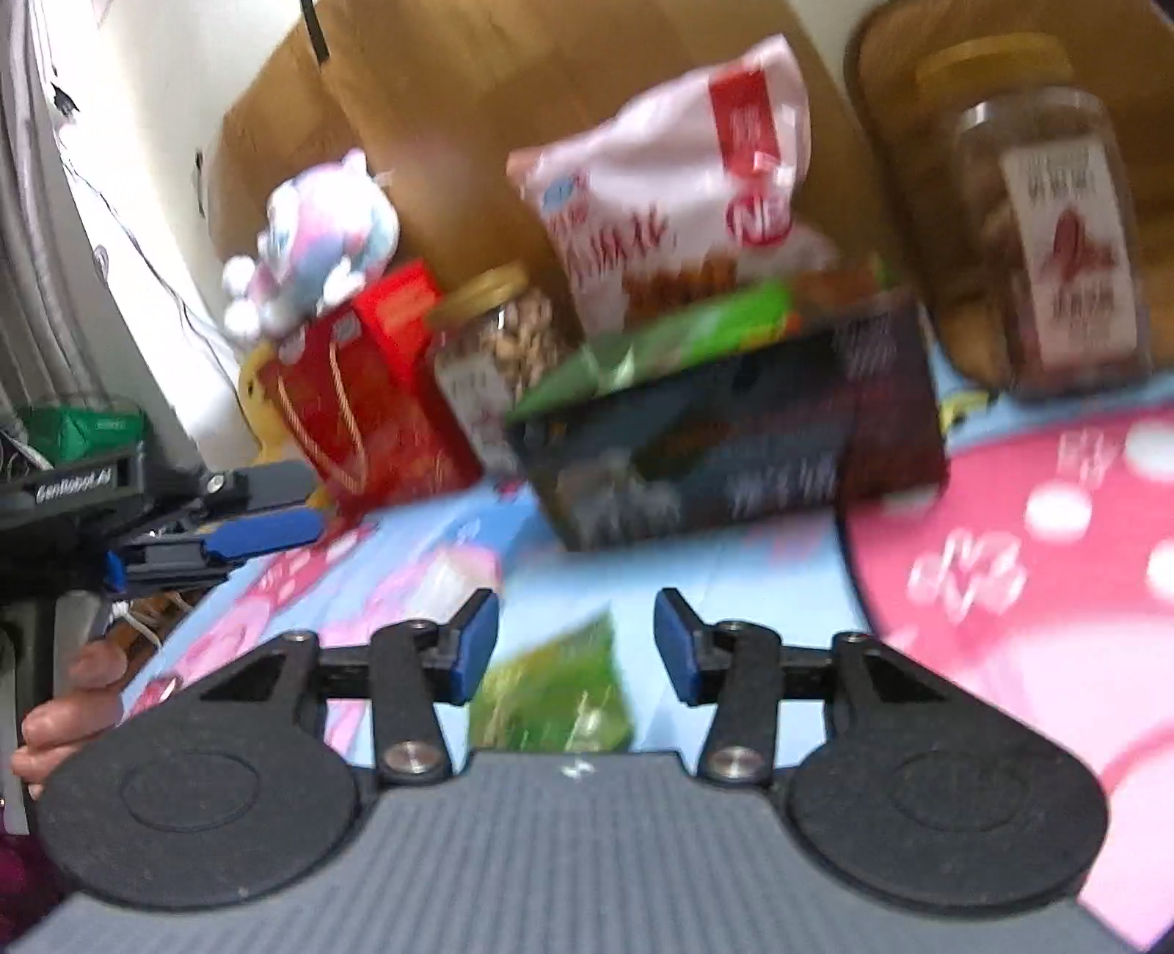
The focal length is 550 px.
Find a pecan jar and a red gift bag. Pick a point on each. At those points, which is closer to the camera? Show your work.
Pecan jar: pixel (495, 343), depth ≈ 37.8 cm
Red gift bag: pixel (365, 415), depth ≈ 45.7 cm
Compare the depths: 37.8 < 45.7
Closer to the camera: pecan jar
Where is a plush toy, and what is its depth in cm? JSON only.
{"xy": [332, 236], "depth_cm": 40.6}
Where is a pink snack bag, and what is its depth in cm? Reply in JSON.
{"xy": [666, 207], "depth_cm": 31.7}
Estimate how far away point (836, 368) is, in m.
0.186
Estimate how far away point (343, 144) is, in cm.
45.9
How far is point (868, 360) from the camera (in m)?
0.179
